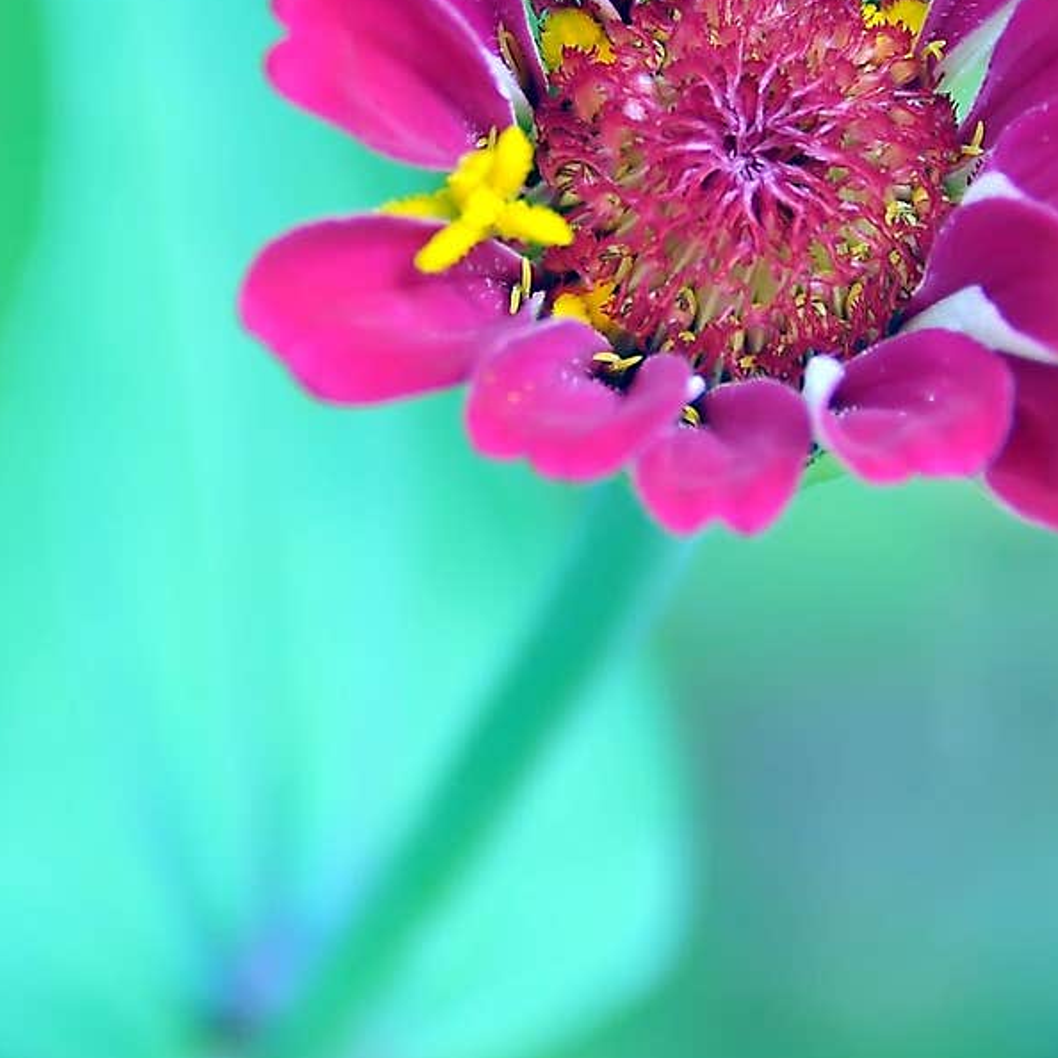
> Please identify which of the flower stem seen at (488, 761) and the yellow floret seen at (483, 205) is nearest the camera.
The yellow floret
